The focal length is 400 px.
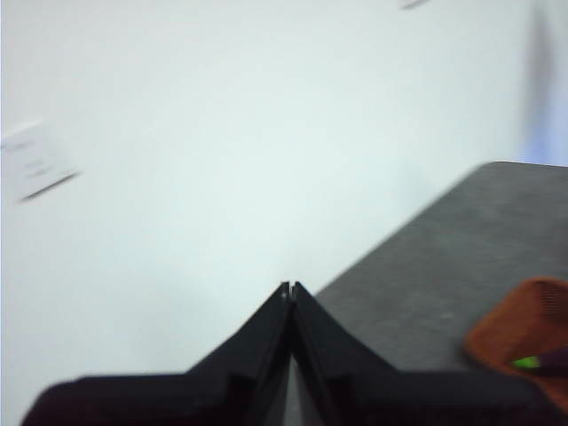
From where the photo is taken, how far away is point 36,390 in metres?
0.651

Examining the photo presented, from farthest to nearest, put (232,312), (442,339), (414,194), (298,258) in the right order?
(414,194) → (298,258) → (232,312) → (442,339)

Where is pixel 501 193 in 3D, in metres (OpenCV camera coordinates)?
(0.549, -0.054, 1.055)

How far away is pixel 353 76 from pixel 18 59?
61.4 centimetres

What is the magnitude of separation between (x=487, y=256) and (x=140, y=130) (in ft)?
2.365

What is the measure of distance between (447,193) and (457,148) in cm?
12.7

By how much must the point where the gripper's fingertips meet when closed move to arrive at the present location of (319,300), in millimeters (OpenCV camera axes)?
(66, 176, 808)

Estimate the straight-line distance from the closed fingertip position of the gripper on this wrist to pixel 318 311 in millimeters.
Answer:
26

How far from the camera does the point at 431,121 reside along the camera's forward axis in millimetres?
1030

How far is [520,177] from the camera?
43.07 inches

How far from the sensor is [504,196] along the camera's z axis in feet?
3.408

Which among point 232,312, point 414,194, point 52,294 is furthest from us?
point 414,194

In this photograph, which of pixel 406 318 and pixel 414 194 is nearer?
pixel 406 318

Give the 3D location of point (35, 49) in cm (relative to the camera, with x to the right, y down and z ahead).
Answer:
(-35.7, -23.0, 56.4)

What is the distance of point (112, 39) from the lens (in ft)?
2.026

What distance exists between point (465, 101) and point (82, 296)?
1005 millimetres

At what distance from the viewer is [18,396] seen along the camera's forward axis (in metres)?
0.637

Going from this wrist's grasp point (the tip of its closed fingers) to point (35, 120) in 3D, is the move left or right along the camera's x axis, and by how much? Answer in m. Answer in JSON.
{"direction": "left", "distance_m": 0.366}

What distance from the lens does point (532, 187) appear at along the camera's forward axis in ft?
3.374

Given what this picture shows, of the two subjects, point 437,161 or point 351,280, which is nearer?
point 351,280

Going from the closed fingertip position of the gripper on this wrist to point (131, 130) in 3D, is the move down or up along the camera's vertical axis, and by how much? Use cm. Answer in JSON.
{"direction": "up", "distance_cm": 16.2}

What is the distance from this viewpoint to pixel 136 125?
0.659 meters

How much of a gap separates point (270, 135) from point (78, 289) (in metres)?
0.437

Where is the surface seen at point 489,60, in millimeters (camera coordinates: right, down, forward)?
(534, -413, 1091)

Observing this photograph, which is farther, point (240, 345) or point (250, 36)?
point (250, 36)

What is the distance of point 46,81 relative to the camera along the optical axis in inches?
22.82
